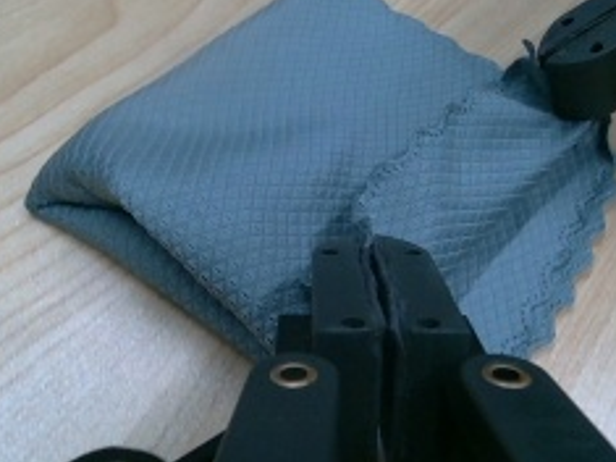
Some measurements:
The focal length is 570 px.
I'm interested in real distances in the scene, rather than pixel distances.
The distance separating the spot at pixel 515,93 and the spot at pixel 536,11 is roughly 8 cm.
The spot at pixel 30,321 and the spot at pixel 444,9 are 17 cm apart.
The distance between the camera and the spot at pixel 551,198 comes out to 15 cm.
